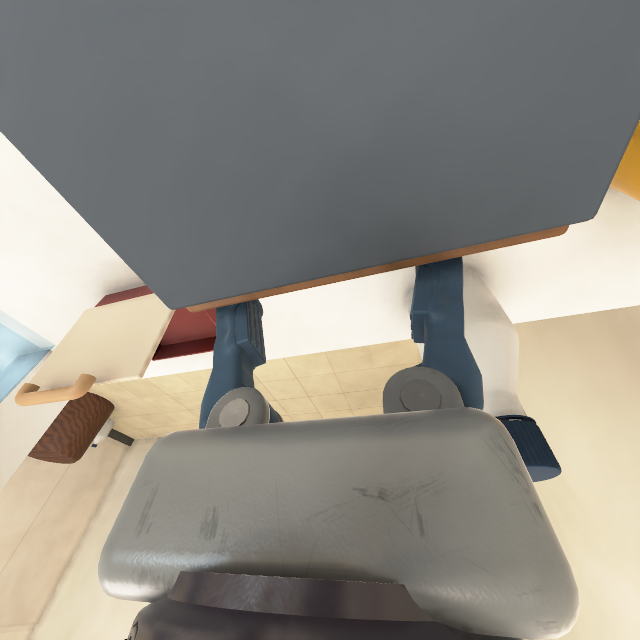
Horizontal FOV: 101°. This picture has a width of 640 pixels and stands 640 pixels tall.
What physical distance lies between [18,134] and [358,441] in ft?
0.34

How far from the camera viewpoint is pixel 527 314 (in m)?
0.31

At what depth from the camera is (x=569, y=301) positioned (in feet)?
0.97

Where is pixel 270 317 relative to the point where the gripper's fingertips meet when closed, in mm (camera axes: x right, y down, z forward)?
(-68, 16, 211)

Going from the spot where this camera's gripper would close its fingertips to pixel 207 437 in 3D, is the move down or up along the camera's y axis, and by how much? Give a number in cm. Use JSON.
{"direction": "down", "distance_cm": 4.4}

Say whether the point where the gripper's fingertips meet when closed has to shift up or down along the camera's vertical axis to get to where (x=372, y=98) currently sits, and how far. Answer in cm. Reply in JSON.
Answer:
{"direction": "up", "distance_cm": 2.7}

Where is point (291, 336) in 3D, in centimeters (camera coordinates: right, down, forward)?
(-3.9, 2.2, 35.8)

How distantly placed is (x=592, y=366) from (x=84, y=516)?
3949 mm

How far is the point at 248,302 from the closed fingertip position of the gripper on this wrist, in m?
0.04

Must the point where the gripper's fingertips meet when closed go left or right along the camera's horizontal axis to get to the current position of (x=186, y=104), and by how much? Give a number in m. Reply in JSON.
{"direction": "left", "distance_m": 0.034}

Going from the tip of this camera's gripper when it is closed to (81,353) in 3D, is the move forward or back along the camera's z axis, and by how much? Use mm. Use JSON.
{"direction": "forward", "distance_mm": 118}

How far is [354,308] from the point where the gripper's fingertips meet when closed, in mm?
198

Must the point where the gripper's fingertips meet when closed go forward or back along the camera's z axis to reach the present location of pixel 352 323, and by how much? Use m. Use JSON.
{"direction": "forward", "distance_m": 0.213}

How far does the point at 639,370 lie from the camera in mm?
543

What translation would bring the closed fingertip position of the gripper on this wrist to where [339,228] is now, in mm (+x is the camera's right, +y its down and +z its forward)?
(0, -7, -46)

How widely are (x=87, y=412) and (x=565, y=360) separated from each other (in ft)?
10.37

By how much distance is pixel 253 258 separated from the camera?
8.4cm

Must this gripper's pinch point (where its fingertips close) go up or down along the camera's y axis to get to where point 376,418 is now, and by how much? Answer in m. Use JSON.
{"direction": "down", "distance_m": 0.038}

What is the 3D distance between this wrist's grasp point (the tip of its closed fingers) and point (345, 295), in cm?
18.2

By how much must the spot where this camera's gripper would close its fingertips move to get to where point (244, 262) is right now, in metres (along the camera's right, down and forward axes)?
(-0.030, 0.001, -0.036)
